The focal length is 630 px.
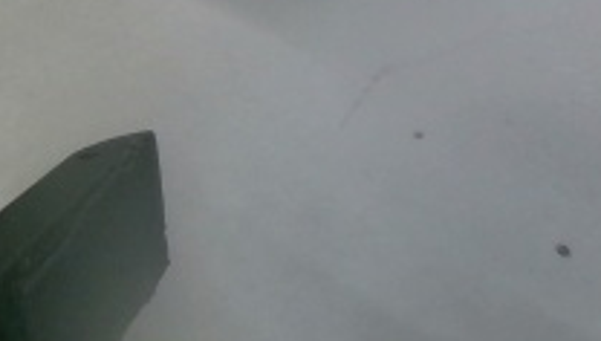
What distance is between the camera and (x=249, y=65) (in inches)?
7.30

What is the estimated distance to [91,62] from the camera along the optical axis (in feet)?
0.642

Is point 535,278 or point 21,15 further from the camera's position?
point 21,15

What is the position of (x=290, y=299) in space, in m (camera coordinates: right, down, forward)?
(-0.002, 0.027, 0.139)

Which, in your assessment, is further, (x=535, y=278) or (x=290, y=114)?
(x=290, y=114)

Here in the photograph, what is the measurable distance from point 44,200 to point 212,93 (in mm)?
106

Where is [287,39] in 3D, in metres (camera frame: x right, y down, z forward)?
(-0.004, -0.040, 0.191)

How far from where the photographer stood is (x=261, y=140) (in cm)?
16.7

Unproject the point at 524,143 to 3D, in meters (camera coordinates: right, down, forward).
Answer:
(0.057, -0.007, 0.155)

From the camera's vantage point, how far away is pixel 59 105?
18.5 centimetres

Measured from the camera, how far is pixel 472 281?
5.30 inches

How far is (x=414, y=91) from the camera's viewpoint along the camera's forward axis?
0.561 ft

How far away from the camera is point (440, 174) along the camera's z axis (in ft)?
0.501

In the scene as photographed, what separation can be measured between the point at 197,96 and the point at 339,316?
3.07 inches

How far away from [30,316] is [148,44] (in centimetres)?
14.3

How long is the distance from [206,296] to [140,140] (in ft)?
0.193

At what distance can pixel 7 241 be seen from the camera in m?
0.070

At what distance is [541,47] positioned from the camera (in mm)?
174

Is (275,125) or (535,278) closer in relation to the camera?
(535,278)

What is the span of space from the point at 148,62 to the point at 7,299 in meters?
0.137

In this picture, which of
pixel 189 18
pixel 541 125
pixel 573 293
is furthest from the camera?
pixel 189 18

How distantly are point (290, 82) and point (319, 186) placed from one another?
38 mm

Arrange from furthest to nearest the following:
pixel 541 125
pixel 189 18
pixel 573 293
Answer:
pixel 189 18, pixel 541 125, pixel 573 293
